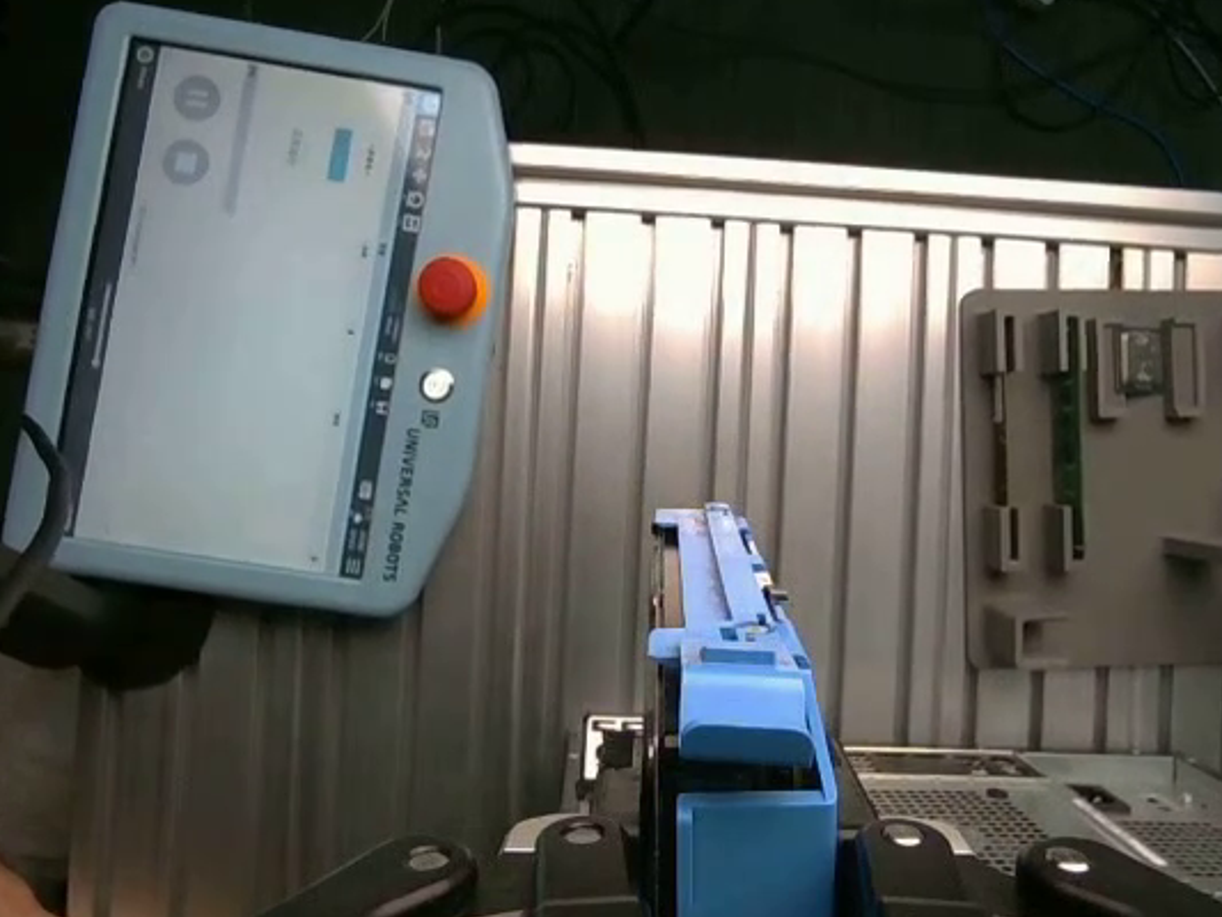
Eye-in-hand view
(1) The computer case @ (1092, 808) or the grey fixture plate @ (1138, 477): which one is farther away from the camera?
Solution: The grey fixture plate is more distant.
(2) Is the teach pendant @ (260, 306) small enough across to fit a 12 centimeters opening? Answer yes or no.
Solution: No.
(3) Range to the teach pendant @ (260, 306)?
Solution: I'd estimate 47.1 centimeters.
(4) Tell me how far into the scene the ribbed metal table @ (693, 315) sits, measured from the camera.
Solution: Roughly 51.5 centimeters from the viewpoint.
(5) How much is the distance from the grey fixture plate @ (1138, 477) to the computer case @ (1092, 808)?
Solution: Straight line: 19.1 centimeters.
